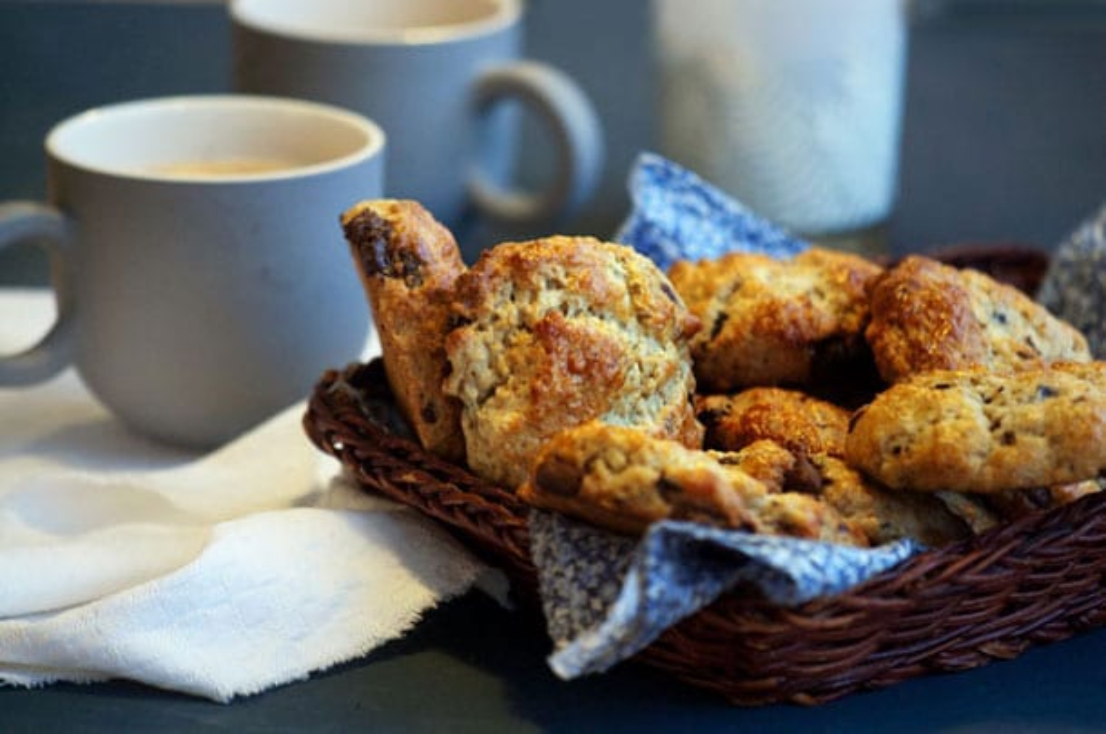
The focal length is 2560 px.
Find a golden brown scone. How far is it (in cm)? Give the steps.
Location: (668, 488)
Endpoints: (533, 463), (863, 539)
Span in the image = √((863 - 533)² + (539 - 463)²) = 339 px
Actual span ≈ 7.7 cm
Depth = focal length × actual span / span in the image = 2560 × 7.7 / 339 = 58.1 cm
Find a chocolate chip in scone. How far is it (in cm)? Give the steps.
Location: (381, 249)
Endpoints: (350, 218), (419, 285)
Span in the image = √((419 - 350)² + (285 - 218)²) = 96 px
Actual span ≈ 2.4 cm
Depth = focal length × actual span / span in the image = 2560 × 2.4 / 96 = 64.0 cm
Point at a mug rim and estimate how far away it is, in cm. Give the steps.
Location: (214, 102)
Endpoints: (48, 138), (385, 135)
Span in the image = √((385 - 48)² + (138 - 135)²) = 337 px
Actual span ≈ 10.0 cm
Depth = focal length × actual span / span in the image = 2560 × 10.0 / 337 = 76.0 cm
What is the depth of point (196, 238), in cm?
71.7
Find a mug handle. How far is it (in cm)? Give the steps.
Location: (564, 135)
Endpoints: (539, 62), (546, 220)
Span in the image = √((546 - 539)² + (220 - 62)²) = 158 px
Actual span ≈ 5.5 cm
Depth = focal length × actual span / span in the image = 2560 × 5.5 / 158 = 89.1 cm
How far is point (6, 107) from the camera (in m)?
1.157
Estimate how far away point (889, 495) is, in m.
0.618
